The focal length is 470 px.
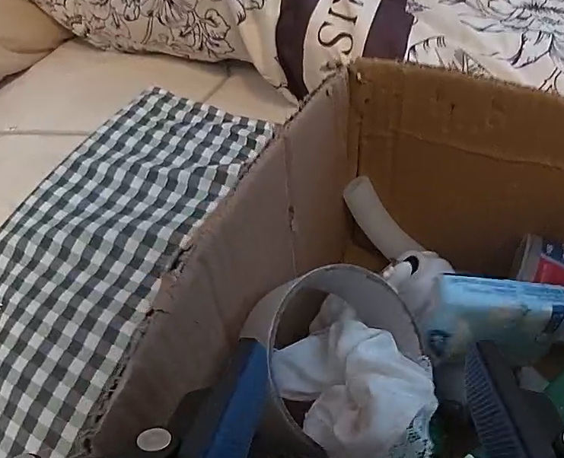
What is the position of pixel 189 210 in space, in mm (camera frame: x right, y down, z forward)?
(-72, -14, 362)

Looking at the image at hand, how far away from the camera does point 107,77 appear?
53.7 centimetres

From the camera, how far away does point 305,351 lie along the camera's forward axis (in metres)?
0.18

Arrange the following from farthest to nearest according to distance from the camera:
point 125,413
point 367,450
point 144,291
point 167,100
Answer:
point 167,100 > point 144,291 > point 367,450 > point 125,413

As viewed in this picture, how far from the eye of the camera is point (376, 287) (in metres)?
0.20

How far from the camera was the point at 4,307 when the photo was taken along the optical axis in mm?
300

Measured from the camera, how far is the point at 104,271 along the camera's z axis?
32.3cm

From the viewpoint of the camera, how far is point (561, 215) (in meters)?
0.25

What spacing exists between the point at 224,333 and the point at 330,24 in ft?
1.02

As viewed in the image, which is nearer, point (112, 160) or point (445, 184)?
point (445, 184)

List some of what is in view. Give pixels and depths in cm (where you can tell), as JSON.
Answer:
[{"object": "checked cloth", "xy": [93, 242], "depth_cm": 33.9}, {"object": "grey cup", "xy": [305, 295]}, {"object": "white cloth", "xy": [359, 380], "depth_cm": 15.4}, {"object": "cardboard box", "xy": [503, 135], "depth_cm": 23.3}]

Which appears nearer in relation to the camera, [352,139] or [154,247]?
[352,139]

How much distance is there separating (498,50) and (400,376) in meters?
0.36

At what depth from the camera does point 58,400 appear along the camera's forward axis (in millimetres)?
254

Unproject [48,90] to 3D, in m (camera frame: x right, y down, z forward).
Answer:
(-0.304, -0.172, 0.530)

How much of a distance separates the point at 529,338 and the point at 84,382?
0.25 m

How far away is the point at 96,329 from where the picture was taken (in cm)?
29.0

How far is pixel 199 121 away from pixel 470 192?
27.1cm
